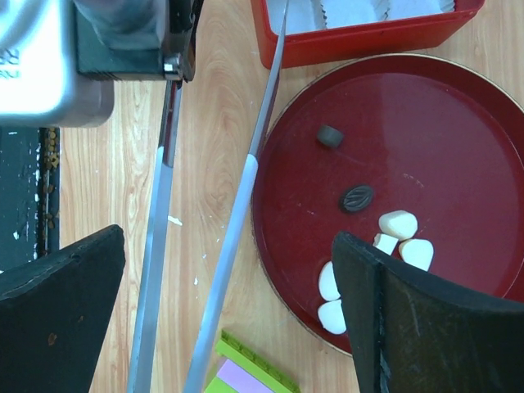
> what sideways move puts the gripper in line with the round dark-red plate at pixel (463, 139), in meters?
0.236 right
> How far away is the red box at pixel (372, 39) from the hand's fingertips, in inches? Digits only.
10.8
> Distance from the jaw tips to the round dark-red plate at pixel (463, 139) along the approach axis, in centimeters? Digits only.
19.5
